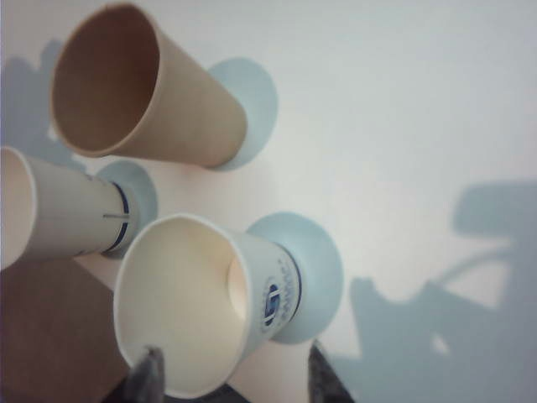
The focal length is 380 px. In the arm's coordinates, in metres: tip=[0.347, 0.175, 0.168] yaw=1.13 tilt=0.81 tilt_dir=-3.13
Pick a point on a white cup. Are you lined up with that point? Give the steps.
White cup: at (205, 290)
Going straight down, the gripper lands at: (358, 302)
Offset right in the picture: about -0.085 m
Offset up in the picture: about 0.004 m
Picture right, in the arm's axes = (cos(yaw), sin(yaw)) = (cos(1.13), sin(1.13)) = (0.427, 0.904)
Picture up, in the arm's axes = (-sin(yaw), cos(yaw)) = (-0.904, 0.427)
Move = offset right * picture right + offset up * picture up = -0.085 * (0.427, 0.904) + 0.004 * (-0.904, 0.427) = (-0.040, -0.075) m
New position = tip + move = (0.347, 0.175) + (-0.040, -0.075) = (0.307, 0.100) m
Distance to move = sqrt((-0.040)^2 + (-0.075)^2) = 0.085 m
Lined up (within 0.02 m)? 0.085 >= 0.02, so no
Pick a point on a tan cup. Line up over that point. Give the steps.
Tan cup: at (132, 96)
Going straight down, the gripper lands at: (358, 302)
Offset right in the picture: about -0.117 m
Offset up in the picture: about 0.116 m
Picture right, in the arm's axes = (cos(yaw), sin(yaw)) = (cos(1.13), sin(1.13)) = (0.427, 0.904)
Picture up, in the arm's axes = (-sin(yaw), cos(yaw)) = (-0.904, 0.427)
Move = offset right * picture right + offset up * picture up = -0.117 * (0.427, 0.904) + 0.116 * (-0.904, 0.427) = (-0.155, -0.056) m
New position = tip + move = (0.347, 0.175) + (-0.155, -0.056) = (0.192, 0.119) m
Distance to move = sqrt((-0.155)^2 + (-0.056)^2) = 0.165 m
Lined up before the move (within 0.02 m)? 0.165 >= 0.02, so no
